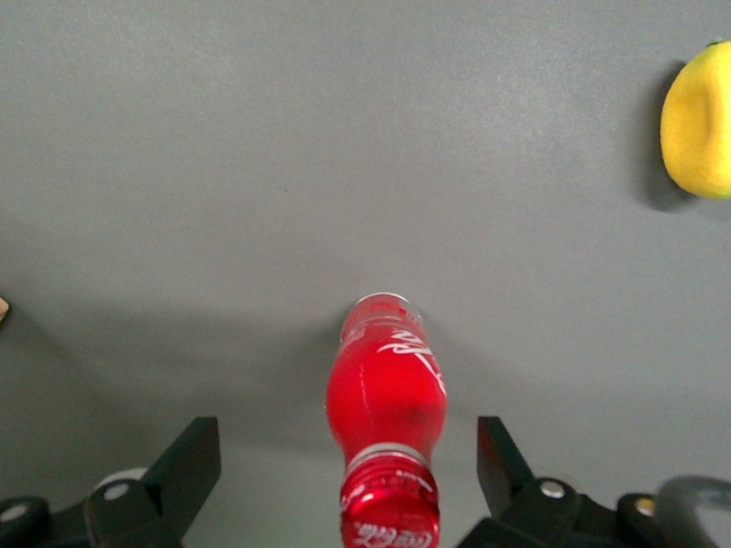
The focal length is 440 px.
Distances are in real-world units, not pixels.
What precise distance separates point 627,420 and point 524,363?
0.088 metres

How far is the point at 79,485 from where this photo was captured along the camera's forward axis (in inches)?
12.02

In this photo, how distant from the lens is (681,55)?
267mm

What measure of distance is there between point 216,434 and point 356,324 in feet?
0.334

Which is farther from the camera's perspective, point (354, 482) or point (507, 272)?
point (507, 272)

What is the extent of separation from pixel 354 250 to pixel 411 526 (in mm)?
186

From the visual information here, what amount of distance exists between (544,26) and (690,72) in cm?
8.7

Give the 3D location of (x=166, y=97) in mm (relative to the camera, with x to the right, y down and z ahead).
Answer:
(-124, -108, 265)

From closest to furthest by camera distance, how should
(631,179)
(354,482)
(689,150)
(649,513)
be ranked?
(649,513) < (354,482) < (689,150) < (631,179)

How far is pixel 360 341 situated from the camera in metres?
0.188

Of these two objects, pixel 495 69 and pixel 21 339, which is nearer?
pixel 495 69

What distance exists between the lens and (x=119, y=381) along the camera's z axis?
0.964 ft

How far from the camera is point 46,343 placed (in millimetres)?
288

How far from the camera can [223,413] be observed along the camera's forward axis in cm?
29.9

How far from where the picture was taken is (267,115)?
0.880ft

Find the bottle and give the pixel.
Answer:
(387, 400)

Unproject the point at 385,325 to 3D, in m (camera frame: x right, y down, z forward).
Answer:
(0.007, 0.024, 0.206)

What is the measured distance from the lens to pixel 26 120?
0.872ft
